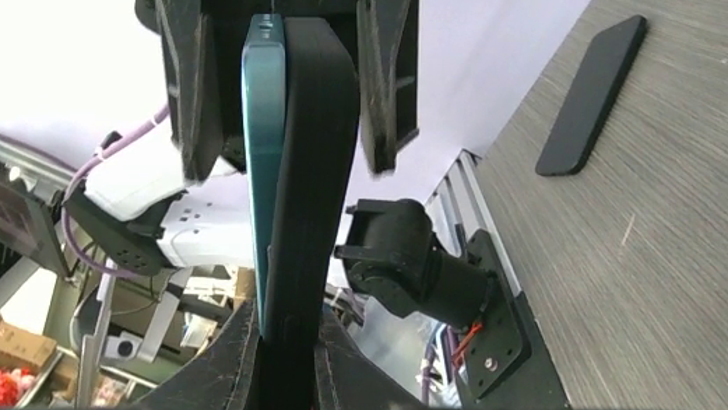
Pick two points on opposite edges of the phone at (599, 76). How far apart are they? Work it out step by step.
Real size ≈ 14.8 cm
Edges: (555, 175), (626, 20)
Size in pixels = √((626 − 555)² + (175 − 20)²) = 170 px
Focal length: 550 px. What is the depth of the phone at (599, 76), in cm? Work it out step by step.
Distance = focal length × real size ÷ size in pixels = 550 × 14.8 ÷ 170 = 47.9 cm
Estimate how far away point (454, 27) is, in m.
0.665
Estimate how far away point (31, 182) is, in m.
0.838
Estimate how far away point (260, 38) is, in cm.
10.1
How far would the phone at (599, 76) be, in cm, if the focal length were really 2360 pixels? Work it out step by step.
Distance = focal length × real size ÷ size in pixels = 2360 × 14.8 ÷ 170 = 205.5 cm
